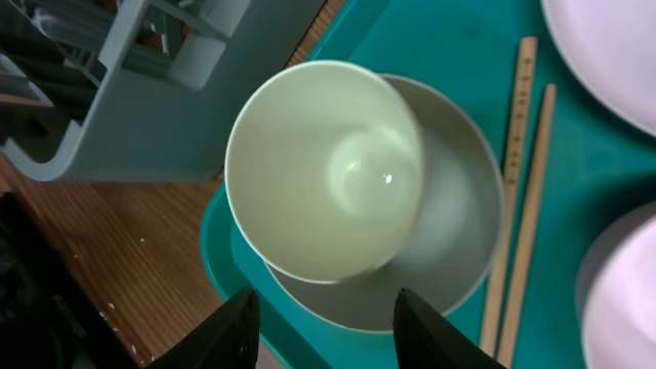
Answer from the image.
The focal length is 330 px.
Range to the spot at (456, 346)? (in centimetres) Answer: It's 6.2 centimetres away.
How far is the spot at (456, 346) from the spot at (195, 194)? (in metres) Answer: About 0.222 metres apart.
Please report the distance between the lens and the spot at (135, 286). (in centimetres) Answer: I'd say 27.3 centimetres.
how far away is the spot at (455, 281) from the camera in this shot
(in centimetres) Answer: Roughly 15.4 centimetres.
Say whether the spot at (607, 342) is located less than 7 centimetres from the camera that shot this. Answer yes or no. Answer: No
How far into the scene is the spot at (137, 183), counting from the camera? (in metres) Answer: Roughly 0.265 metres.
